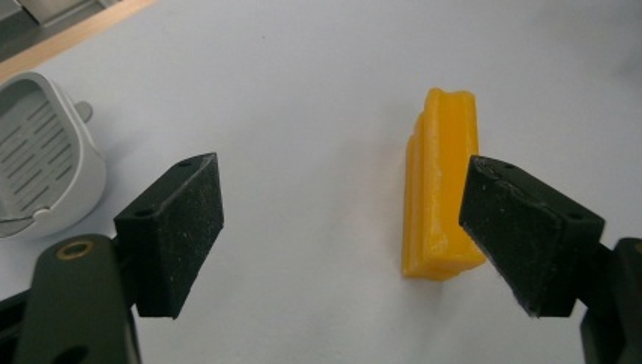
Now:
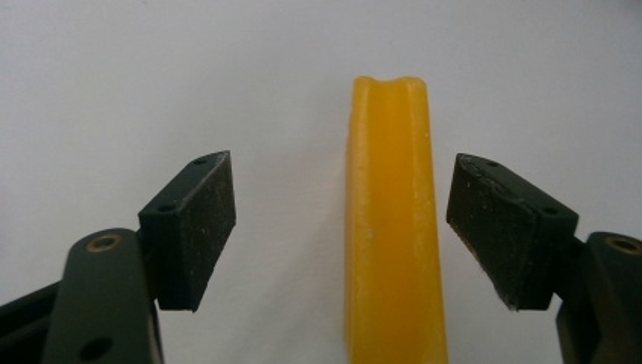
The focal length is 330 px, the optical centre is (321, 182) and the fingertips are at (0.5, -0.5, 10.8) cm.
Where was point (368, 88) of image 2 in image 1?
[438, 98]
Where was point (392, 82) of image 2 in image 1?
[454, 94]
